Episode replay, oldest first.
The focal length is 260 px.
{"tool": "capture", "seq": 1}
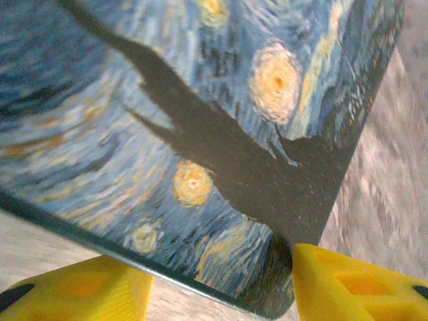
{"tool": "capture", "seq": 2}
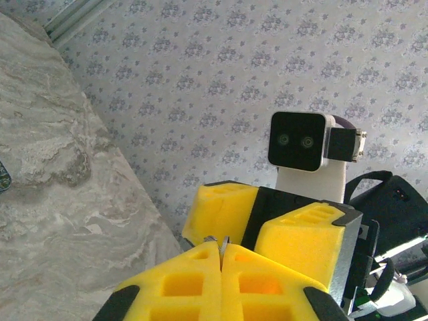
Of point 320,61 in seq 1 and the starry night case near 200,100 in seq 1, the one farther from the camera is point 320,61 in seq 1.
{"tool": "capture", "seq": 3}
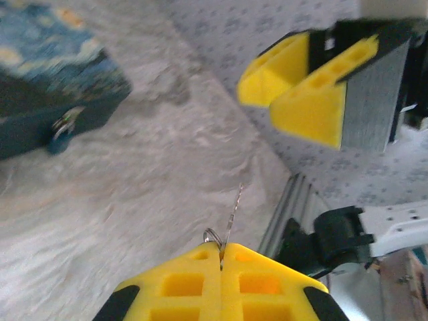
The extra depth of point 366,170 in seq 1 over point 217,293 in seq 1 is 26.2cm.
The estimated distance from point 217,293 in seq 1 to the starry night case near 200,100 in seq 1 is 5.3cm.
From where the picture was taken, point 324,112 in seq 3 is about 11.7cm away.
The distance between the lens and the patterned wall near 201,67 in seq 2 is 65.8cm.
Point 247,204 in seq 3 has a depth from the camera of 49.1cm.
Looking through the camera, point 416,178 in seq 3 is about 60.6cm away.
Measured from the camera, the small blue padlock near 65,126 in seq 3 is 26.5cm away.
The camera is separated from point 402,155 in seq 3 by 60.2cm.
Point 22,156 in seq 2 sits 41.5cm from the camera.
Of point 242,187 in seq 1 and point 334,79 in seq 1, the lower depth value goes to point 242,187 in seq 1.
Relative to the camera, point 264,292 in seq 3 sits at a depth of 7.3cm.
